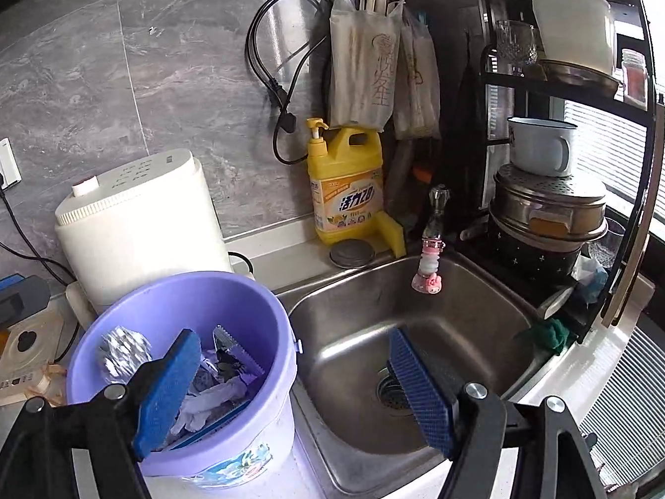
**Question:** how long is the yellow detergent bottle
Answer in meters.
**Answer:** It measures roughly 0.21 metres.

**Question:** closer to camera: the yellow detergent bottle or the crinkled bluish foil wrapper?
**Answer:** Looks like the crinkled bluish foil wrapper.

